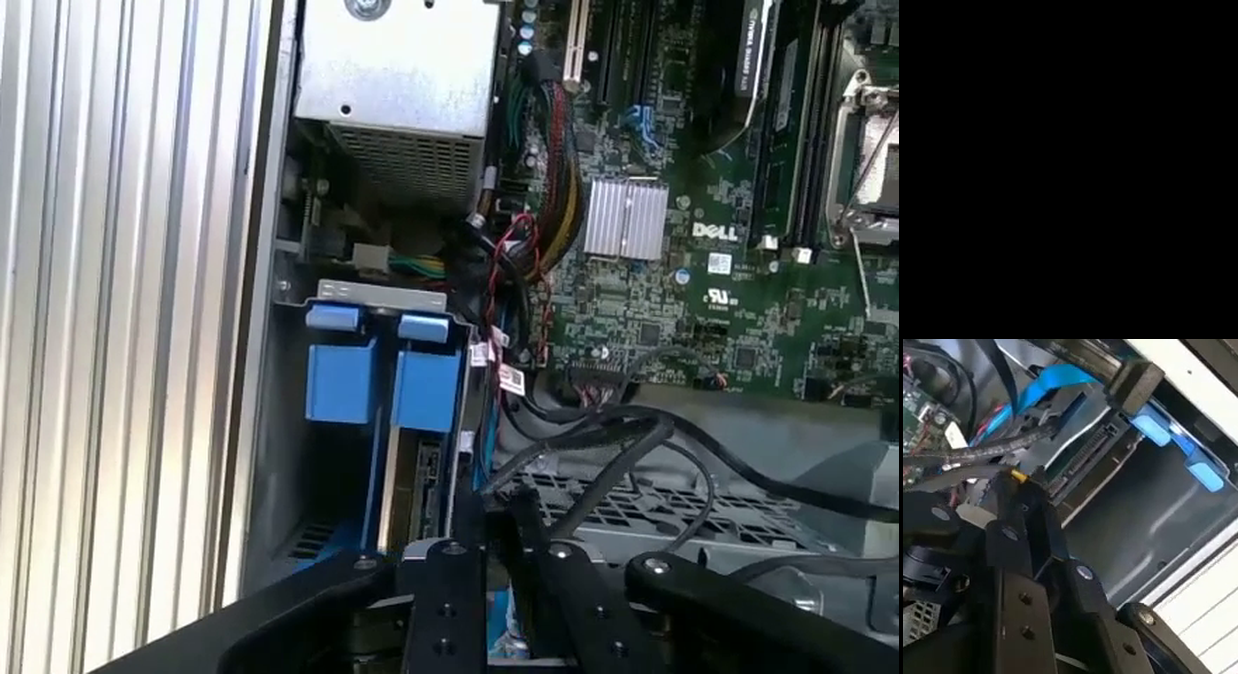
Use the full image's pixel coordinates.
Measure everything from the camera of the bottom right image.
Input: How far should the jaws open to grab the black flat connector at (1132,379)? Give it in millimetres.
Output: Somewhere near 10 millimetres.
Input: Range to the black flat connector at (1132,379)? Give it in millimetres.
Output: That's 120 millimetres.
